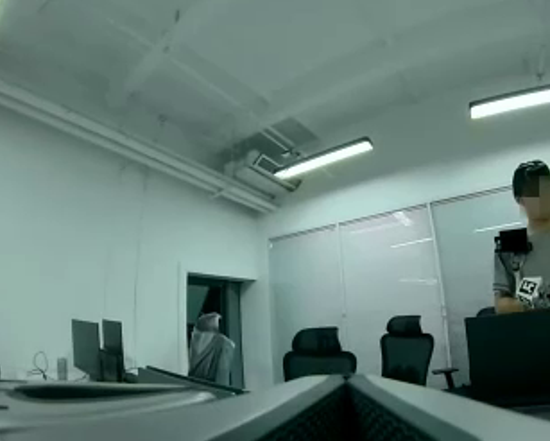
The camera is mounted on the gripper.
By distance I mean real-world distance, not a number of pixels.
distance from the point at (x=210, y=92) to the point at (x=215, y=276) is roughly 2.2 m
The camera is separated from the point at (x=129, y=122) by 2.9 m.
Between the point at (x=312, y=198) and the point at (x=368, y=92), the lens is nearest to the point at (x=368, y=92).
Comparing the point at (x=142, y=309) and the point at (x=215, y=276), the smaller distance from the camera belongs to the point at (x=142, y=309).
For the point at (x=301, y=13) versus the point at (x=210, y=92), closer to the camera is the point at (x=301, y=13).
